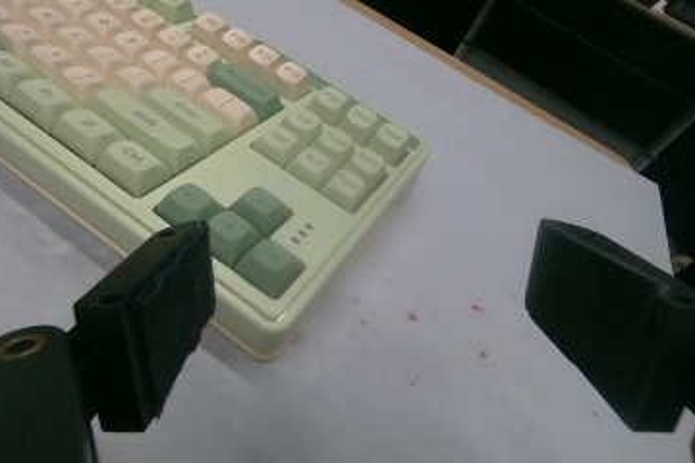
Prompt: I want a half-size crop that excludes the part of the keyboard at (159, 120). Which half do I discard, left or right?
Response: Left.

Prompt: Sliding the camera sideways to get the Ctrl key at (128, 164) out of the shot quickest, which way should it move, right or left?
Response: Right.

